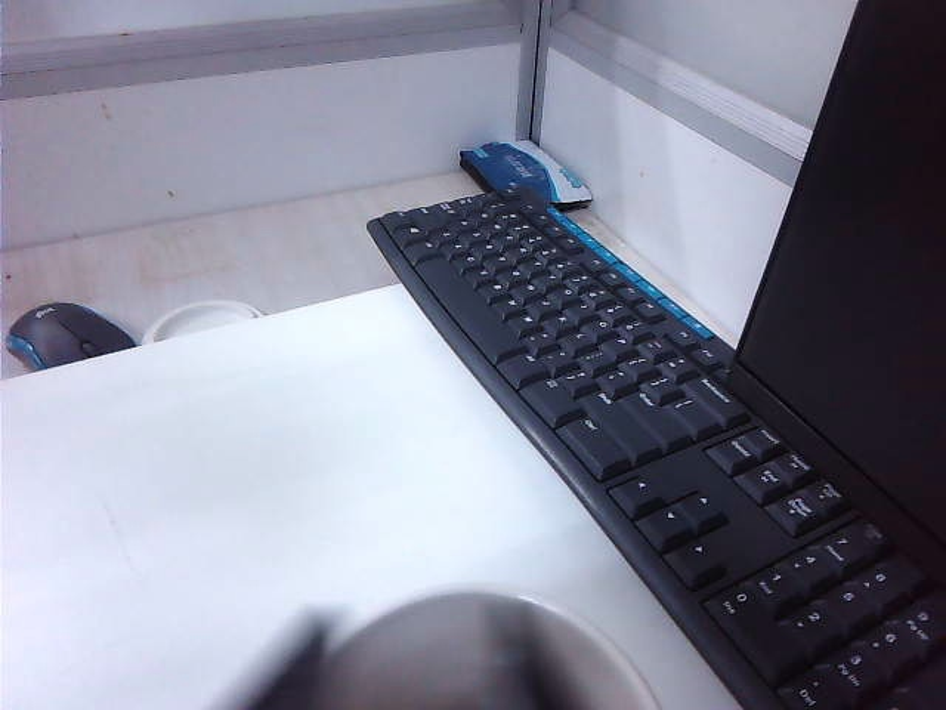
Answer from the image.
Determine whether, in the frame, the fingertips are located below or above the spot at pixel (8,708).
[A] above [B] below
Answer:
A
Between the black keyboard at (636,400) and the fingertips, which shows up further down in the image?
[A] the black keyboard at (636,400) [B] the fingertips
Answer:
B
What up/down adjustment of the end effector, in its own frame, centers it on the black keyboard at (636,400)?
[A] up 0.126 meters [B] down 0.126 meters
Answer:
B
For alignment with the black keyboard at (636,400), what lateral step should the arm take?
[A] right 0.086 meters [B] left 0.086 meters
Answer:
A
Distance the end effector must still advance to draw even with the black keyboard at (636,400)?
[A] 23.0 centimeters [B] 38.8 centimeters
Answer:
A
